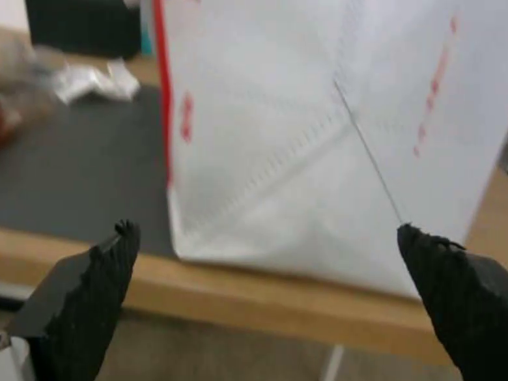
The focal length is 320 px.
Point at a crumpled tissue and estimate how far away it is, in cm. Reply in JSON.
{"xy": [92, 81], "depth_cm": 48.7}
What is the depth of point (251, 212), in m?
0.221
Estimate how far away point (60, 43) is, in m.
0.668
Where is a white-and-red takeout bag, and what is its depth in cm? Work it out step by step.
Location: (349, 129)
Endpoints: (170, 149), (499, 149)
Size in pixels = 499 − 170 = 329 px
Actual size ≈ 21.4 cm
Depth = focal length × actual size ÷ size in pixels = 320 × 21.4 ÷ 329 = 20.8 cm
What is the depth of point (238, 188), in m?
0.216
